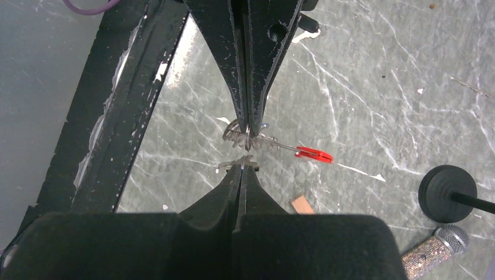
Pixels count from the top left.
**Question:** how far forward along the tool axis is the red clip relative to the finger tips
Answer in cm.
**Answer:** 18.8 cm

**Question:** Test item: indicate whether the red clip is located left or right of the gripper.
**Answer:** right

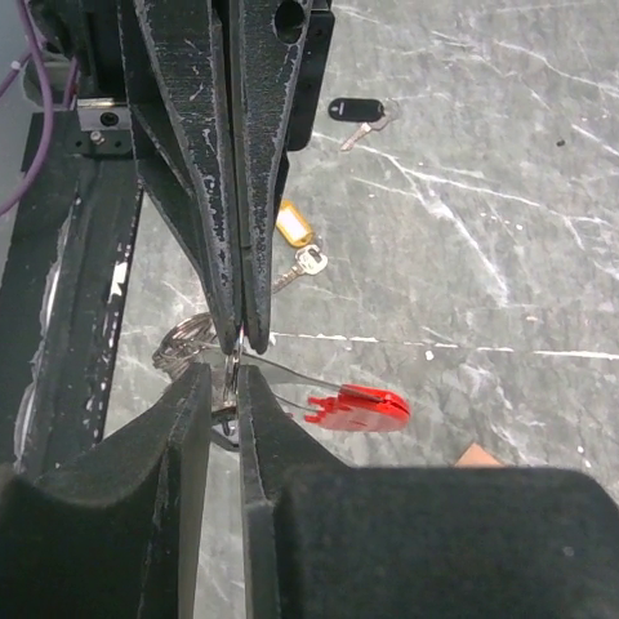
**Question:** how far forward along the tool axis is the black-tagged key near 348,110 relative to the finger tips
Answer in cm.
**Answer:** 37.4 cm

**Question:** Test item: indicate whether the yellow-tagged key near 292,225 is located left or right of the gripper.
**Answer:** right

